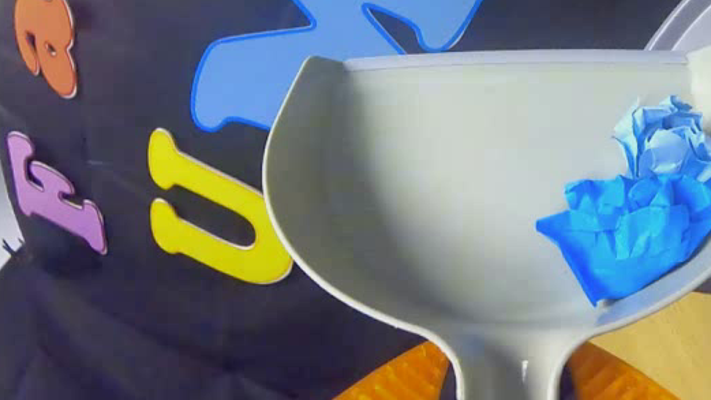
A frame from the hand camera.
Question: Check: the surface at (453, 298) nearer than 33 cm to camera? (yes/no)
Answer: yes

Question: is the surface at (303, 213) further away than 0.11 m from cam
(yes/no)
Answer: yes

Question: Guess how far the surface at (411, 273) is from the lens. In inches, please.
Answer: 6.4 in

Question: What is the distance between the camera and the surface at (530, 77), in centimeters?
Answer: 15.9 cm

